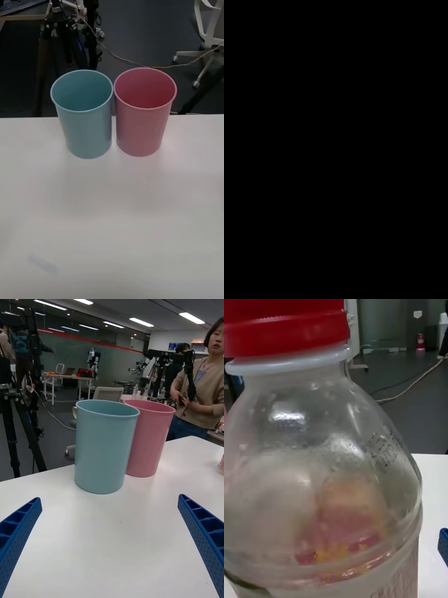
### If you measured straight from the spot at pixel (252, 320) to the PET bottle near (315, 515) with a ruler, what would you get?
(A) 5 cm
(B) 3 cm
A

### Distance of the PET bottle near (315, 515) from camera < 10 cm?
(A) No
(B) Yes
B

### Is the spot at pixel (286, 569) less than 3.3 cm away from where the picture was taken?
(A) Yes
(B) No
B

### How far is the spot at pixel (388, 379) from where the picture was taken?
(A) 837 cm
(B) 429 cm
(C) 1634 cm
B

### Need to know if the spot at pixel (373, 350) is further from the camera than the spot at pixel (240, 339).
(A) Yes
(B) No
A

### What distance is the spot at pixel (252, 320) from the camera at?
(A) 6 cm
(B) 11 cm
A

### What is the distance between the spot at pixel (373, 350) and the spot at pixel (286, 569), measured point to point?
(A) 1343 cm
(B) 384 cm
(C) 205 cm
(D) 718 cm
D

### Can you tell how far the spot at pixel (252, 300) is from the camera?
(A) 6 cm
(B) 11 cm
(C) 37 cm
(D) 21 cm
A

